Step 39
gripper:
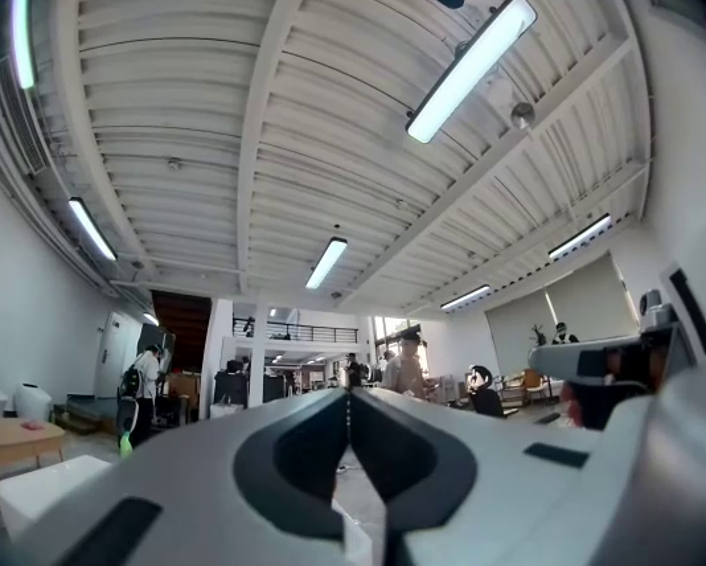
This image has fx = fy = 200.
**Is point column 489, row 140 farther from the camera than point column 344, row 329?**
no

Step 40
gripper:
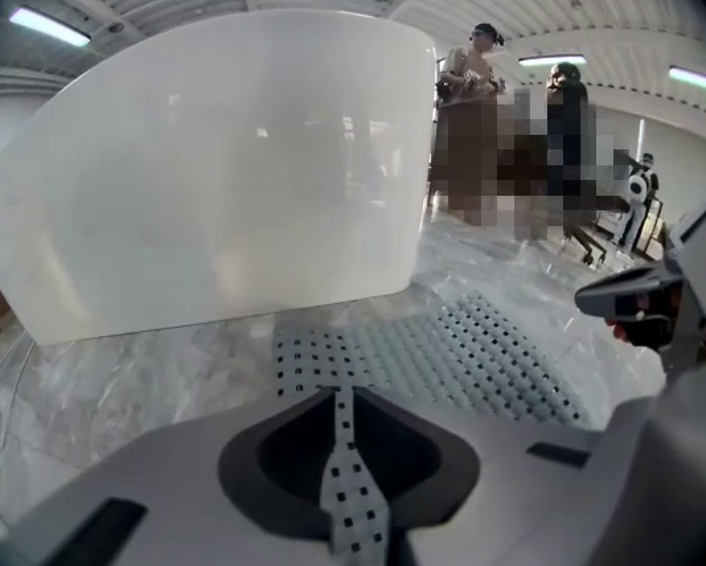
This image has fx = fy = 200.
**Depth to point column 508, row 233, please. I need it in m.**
1.06

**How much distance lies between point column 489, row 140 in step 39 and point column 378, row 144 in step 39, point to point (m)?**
1.02

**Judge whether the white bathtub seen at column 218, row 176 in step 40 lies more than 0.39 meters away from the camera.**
no

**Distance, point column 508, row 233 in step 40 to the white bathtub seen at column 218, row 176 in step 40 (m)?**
1.44

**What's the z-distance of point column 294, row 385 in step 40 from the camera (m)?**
0.28

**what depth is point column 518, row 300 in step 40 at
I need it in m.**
0.48

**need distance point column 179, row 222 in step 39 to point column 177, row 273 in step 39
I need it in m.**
1.52

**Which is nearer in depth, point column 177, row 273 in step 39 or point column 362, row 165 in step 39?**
point column 362, row 165 in step 39

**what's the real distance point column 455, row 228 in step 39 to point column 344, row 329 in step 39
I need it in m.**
3.94

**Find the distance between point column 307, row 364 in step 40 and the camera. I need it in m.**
0.31

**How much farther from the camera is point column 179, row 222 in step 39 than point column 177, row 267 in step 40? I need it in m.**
1.58

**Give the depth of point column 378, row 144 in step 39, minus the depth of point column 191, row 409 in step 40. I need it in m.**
1.25

